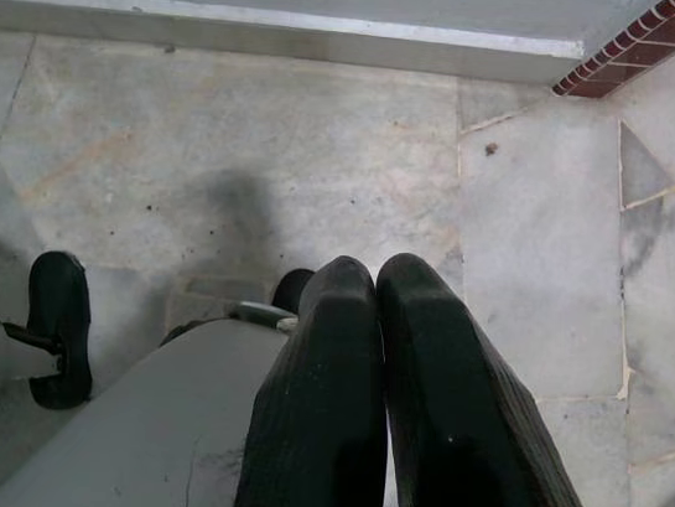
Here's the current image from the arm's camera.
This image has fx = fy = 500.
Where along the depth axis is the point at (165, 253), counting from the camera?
26.0in, roughly.
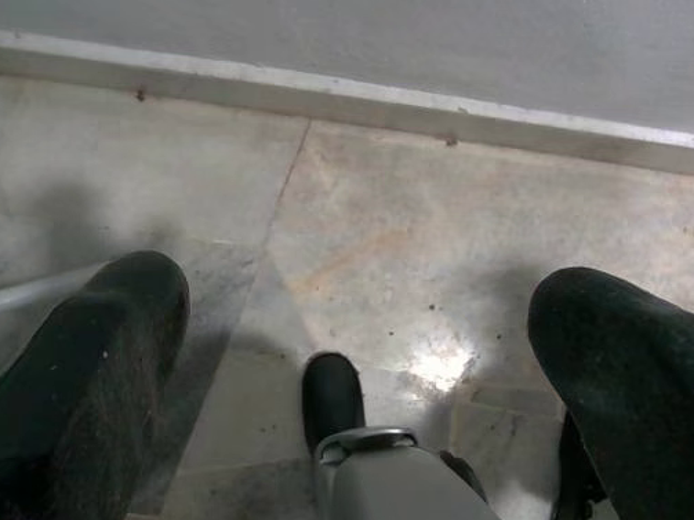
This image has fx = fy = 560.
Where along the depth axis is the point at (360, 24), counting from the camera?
19.5in, roughly.
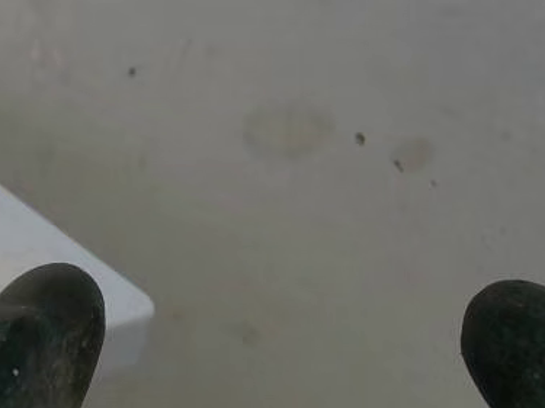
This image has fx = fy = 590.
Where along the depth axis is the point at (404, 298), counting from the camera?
17.0in, roughly.
